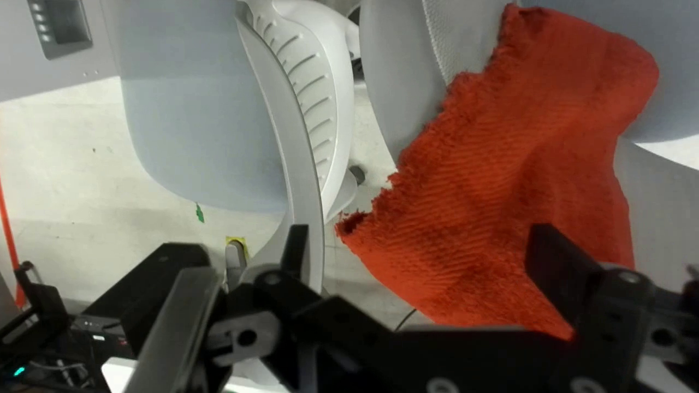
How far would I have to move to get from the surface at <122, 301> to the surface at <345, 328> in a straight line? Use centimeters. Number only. 137.7
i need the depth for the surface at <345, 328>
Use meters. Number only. 0.084
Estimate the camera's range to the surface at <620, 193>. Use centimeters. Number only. 32.3
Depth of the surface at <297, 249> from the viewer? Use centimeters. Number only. 13.0
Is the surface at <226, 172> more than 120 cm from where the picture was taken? no
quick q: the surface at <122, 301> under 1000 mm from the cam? no
